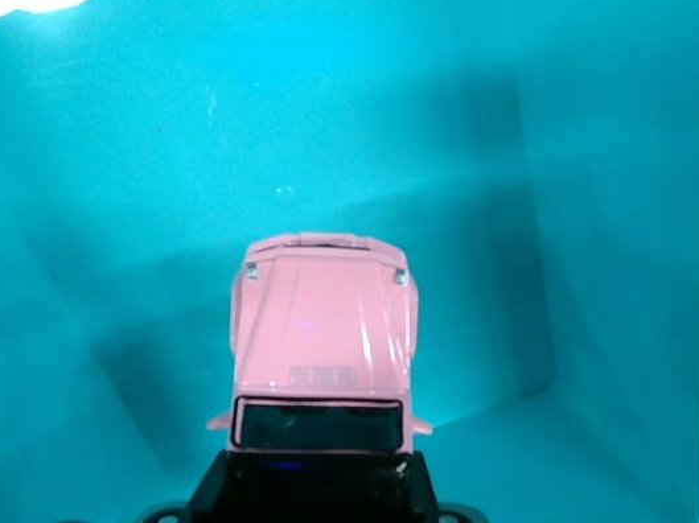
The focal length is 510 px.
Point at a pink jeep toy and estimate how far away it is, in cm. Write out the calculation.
Location: (323, 303)
Edges: (319, 234), (319, 452)
Apparent size = 452 - 234 = 218 px
Real size ≈ 5.9 cm
Depth = focal length × real size / apparent size = 510 × 5.9 / 218 = 13.8 cm
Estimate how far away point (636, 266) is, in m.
0.19
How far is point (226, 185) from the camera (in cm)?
22.2
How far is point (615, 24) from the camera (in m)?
0.16
